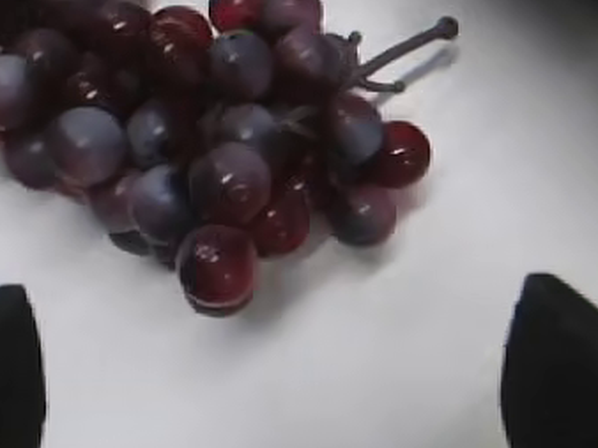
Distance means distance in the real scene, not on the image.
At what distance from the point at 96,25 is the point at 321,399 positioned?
0.114m

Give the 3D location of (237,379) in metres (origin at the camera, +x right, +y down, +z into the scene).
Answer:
(-0.017, 0.042, 0.240)

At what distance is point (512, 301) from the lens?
243 millimetres

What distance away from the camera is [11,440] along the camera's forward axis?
109 mm

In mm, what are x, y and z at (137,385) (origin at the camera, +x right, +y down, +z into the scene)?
(-45, 45, 245)

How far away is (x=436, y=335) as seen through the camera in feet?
0.787

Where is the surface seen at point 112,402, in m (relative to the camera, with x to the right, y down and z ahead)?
(-0.052, 0.050, 0.246)

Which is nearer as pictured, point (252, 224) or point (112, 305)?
point (252, 224)

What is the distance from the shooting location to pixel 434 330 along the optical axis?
24.0 centimetres

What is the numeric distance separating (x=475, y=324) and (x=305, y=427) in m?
0.054

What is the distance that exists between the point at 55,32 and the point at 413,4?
4.23 inches

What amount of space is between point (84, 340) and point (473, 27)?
14.6 centimetres

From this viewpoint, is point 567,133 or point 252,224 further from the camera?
point 567,133

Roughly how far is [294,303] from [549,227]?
0.075 m

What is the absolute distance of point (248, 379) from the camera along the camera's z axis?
24.0 cm

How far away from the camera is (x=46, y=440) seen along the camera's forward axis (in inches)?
9.83

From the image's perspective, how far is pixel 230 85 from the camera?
21.2 centimetres

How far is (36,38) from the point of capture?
8.31 inches

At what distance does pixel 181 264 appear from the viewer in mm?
189

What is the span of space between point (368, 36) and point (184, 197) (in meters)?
0.094
